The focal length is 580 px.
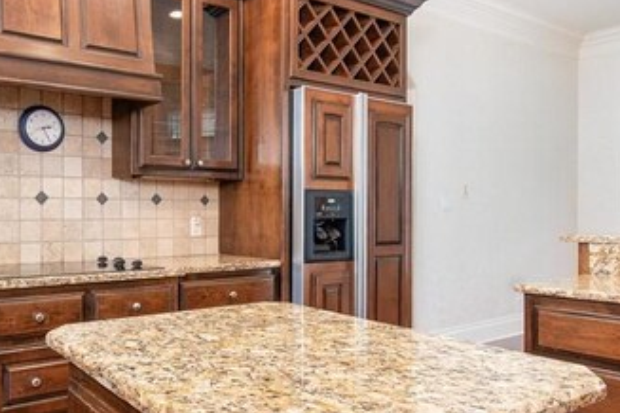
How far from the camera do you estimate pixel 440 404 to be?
824mm

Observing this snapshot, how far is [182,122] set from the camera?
9.56ft

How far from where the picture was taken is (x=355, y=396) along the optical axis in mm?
834

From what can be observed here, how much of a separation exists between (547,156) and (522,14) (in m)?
1.30

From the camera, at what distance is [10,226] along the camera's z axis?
2534 millimetres

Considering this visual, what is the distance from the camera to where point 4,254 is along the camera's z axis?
8.23ft

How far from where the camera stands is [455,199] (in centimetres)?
493

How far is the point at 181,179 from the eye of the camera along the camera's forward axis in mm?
3041

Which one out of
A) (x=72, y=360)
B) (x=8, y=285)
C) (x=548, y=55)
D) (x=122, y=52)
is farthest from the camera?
(x=548, y=55)

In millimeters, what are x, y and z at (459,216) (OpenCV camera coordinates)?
(1159, 102, 4960)

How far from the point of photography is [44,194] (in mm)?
2660

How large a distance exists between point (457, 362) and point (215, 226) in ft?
7.95

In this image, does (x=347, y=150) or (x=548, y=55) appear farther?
(x=548, y=55)

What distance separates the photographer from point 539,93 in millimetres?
5901

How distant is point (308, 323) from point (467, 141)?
396cm

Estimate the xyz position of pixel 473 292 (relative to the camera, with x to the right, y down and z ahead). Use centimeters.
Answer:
(130, 73, 506)

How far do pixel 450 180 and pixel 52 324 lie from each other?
3.55m

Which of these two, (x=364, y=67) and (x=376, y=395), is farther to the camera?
(x=364, y=67)

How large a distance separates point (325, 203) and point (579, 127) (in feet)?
13.9

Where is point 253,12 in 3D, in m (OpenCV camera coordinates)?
(-0.32, -1.01, 3.13)

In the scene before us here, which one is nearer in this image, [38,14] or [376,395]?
[376,395]

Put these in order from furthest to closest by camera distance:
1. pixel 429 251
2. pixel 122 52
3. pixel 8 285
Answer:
pixel 429 251 → pixel 122 52 → pixel 8 285

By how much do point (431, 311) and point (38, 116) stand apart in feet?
10.7
